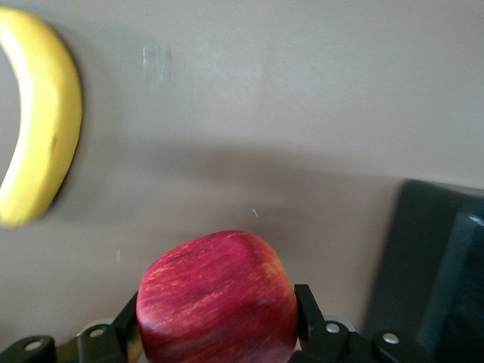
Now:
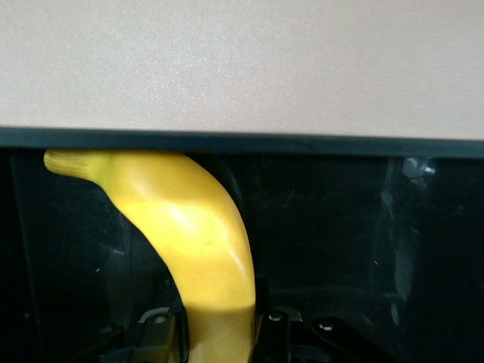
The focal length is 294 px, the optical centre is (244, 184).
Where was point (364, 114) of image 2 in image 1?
out of view
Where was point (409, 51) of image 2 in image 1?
out of view
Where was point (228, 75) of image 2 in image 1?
out of view
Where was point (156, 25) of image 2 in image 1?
out of view
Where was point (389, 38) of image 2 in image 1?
out of view
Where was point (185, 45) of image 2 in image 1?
out of view
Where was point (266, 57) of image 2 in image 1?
out of view
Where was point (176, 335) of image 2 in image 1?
on the gripper
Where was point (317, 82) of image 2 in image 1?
out of view
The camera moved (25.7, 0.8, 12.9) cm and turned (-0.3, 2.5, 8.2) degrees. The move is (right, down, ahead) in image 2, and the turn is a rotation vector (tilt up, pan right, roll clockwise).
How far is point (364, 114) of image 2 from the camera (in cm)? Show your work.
In image 1: out of view, so can't triangulate
Estimated depth ≈ 15.9 cm
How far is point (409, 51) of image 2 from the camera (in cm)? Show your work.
In image 1: out of view, so can't triangulate
Estimated depth ≈ 15.2 cm
